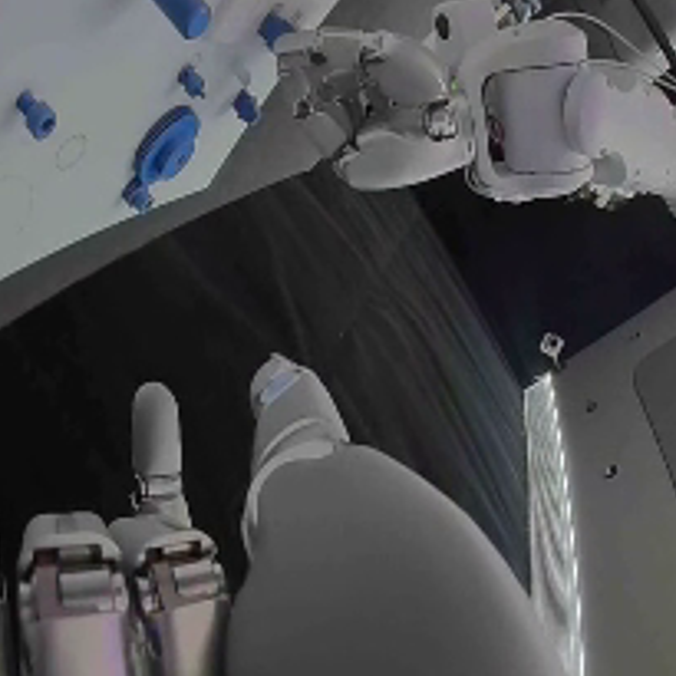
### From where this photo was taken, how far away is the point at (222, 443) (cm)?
Somewhere near 74.4cm.

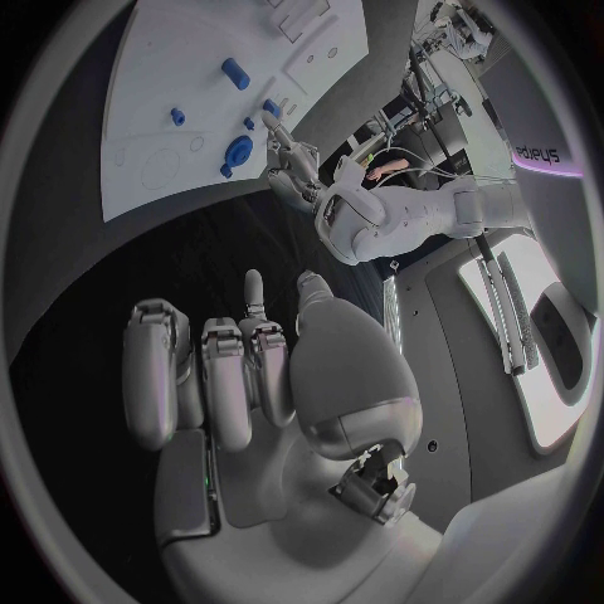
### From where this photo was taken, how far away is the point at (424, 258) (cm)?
Somewhere near 250.6cm.

